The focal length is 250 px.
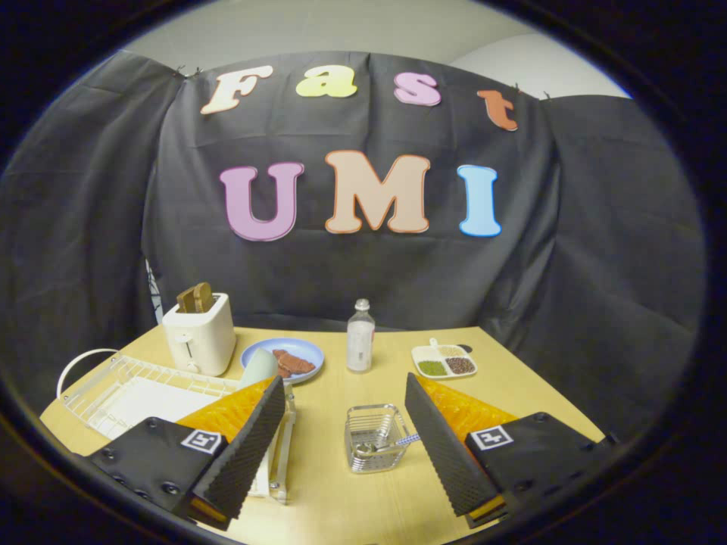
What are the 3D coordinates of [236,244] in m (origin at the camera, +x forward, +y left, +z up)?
(0.791, 0.445, 0.117)

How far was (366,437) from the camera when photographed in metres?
0.314

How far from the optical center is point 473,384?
1.594 feet

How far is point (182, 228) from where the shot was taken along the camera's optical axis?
0.742 metres

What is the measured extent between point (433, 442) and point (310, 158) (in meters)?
0.877

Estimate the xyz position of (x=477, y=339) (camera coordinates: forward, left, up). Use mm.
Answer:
(741, -385, -252)

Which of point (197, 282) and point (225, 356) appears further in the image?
point (197, 282)

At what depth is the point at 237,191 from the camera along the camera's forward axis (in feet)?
2.437

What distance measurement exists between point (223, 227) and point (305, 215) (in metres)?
0.302

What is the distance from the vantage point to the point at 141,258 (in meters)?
0.742

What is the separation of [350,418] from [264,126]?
98.9 centimetres

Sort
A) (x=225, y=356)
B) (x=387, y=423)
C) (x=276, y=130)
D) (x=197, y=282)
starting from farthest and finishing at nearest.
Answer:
(x=197, y=282) → (x=276, y=130) → (x=225, y=356) → (x=387, y=423)

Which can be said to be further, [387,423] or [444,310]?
[444,310]

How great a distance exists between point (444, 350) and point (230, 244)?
31.46 inches

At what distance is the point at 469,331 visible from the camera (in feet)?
2.640

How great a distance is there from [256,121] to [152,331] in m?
0.933

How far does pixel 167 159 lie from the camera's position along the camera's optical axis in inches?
25.82

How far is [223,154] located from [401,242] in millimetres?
761

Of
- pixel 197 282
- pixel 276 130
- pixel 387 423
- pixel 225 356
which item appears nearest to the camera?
pixel 387 423

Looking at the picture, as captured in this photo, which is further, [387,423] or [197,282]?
[197,282]

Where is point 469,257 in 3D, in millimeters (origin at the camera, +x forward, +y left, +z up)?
(885, -406, 67)

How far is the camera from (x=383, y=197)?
81.8 centimetres

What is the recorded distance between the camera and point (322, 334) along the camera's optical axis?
758 mm
